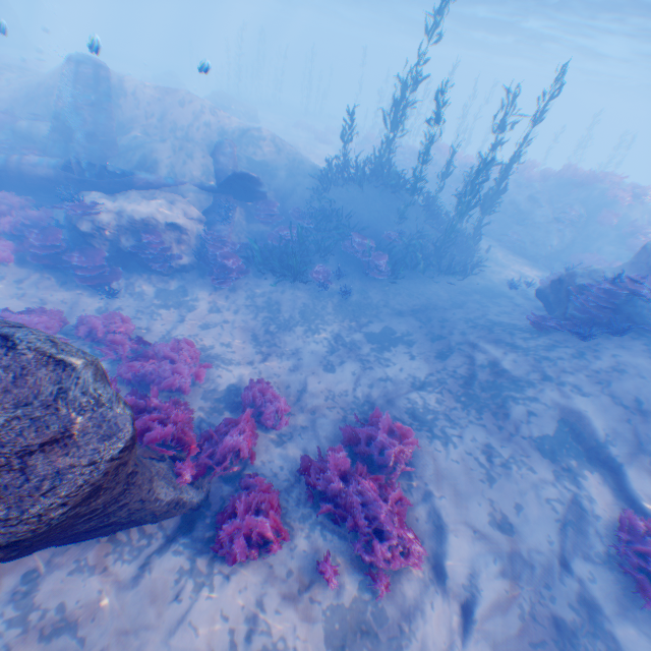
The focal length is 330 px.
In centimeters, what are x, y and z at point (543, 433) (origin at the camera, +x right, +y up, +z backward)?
(469, -233, -699)

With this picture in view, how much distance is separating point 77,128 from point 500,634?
68.3 ft

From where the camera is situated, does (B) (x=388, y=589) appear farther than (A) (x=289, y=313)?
No

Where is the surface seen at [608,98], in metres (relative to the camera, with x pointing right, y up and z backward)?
(53.52, 42.95, -61.50)

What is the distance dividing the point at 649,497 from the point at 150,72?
6515 cm

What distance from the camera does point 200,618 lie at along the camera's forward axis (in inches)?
156

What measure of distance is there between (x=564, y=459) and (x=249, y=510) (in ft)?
20.5

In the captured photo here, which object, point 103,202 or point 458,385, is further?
point 103,202

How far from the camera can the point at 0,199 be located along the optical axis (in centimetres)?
1187

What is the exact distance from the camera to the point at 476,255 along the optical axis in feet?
54.2

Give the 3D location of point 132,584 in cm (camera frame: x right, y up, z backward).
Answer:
(-247, -332, -418)

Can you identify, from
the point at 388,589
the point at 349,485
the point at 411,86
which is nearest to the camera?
the point at 388,589

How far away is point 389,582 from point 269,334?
7.78 metres

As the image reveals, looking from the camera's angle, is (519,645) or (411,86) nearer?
(519,645)

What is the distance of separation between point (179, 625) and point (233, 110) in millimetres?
35638

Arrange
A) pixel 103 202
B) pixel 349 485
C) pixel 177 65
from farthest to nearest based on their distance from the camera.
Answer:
pixel 177 65 > pixel 103 202 > pixel 349 485

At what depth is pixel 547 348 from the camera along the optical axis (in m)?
8.71

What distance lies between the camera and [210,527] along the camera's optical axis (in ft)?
17.0

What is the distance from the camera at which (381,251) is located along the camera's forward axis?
13508 mm

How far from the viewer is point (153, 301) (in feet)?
37.3

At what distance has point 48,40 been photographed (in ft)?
170

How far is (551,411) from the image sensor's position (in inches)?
289

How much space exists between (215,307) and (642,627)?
40.3 ft
